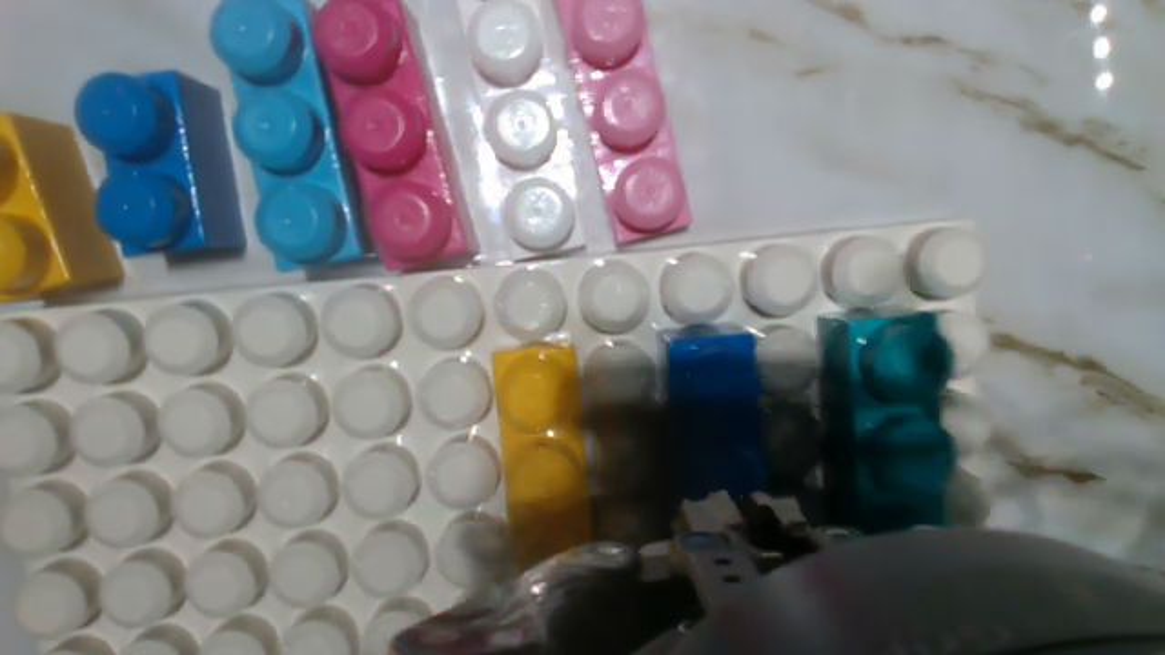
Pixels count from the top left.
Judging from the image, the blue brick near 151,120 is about 0.06m long.
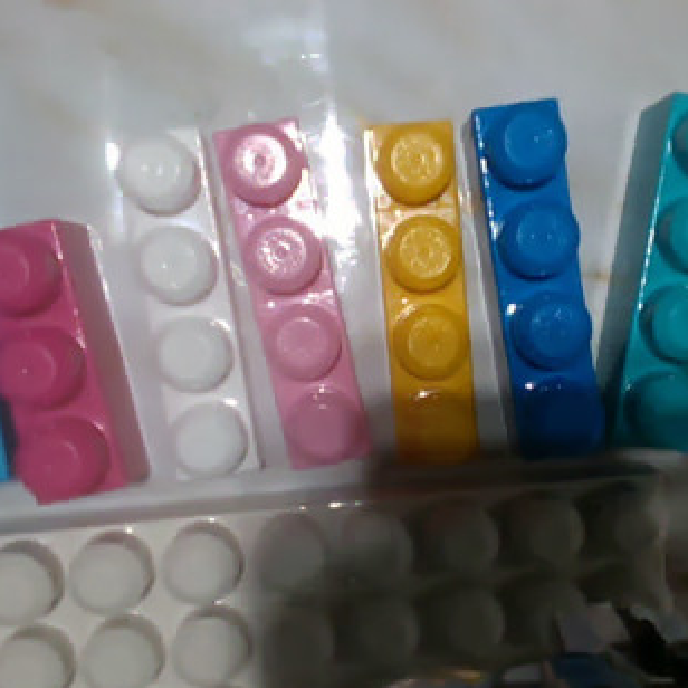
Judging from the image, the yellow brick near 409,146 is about 0.12m long.
